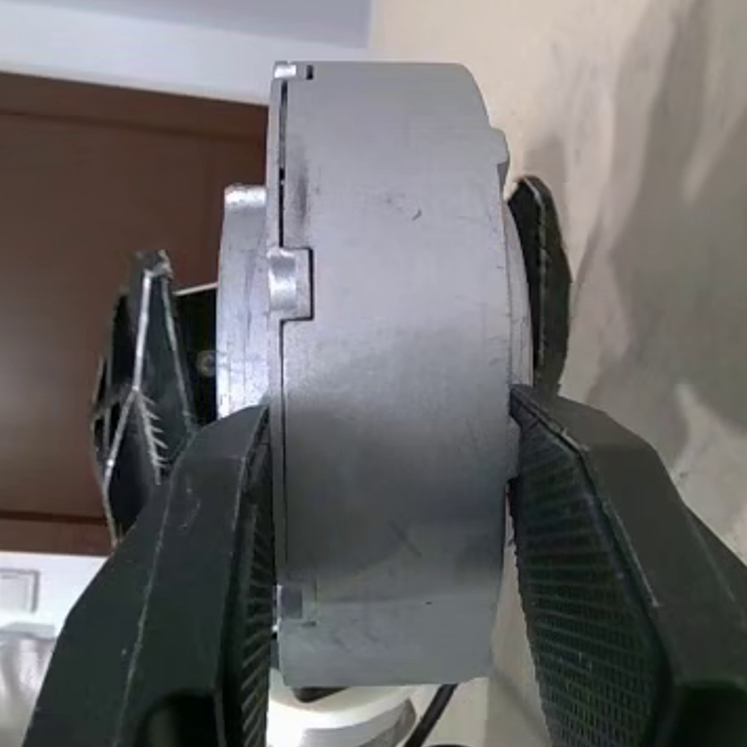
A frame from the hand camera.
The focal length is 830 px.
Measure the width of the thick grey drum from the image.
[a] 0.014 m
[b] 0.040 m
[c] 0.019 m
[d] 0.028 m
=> b
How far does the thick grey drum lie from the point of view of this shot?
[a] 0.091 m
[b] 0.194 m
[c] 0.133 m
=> a
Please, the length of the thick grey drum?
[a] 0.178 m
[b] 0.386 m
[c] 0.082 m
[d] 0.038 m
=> c
